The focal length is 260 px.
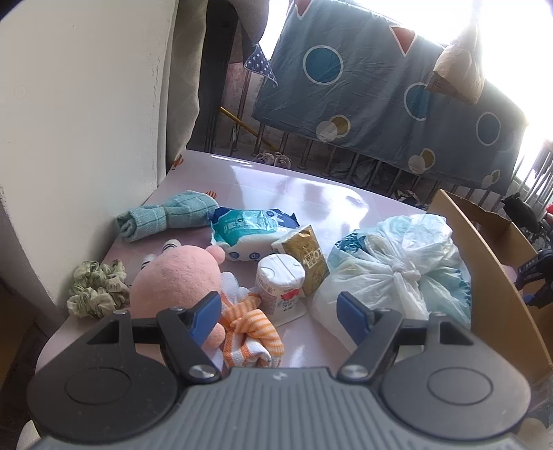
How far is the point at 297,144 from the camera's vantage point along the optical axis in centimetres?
151.1

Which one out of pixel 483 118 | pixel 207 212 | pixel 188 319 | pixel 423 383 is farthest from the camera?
pixel 483 118

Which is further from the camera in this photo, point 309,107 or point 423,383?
point 309,107

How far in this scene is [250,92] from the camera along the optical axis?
1.343 meters

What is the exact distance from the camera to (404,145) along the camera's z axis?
1.322 metres

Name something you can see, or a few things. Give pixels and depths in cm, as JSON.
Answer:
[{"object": "white yoghurt cup", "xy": [281, 284], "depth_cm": 26.0}, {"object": "rolled teal towel", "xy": [162, 216], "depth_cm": 32.8}, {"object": "orange striped cloth", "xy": [254, 331], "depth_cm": 22.6}, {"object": "gold drink carton", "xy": [306, 260], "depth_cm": 31.0}, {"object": "tied plastic bag", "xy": [397, 267], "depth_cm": 27.1}, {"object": "pink plush toy", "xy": [176, 277], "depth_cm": 21.9}]

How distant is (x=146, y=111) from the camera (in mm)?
315

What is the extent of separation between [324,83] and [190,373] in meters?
1.456

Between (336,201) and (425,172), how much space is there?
4.030ft

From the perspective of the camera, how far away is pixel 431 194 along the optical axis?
150.9cm

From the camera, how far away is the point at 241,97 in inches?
53.83

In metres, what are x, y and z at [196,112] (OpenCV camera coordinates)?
(-0.161, -0.251, 0.452)

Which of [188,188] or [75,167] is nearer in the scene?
[75,167]

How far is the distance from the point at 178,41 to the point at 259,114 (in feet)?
3.597

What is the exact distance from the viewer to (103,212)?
0.940ft

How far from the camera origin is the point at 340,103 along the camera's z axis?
1250 millimetres

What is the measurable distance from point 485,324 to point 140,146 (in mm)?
575

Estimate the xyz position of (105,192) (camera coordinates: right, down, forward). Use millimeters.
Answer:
(-226, -62, 283)
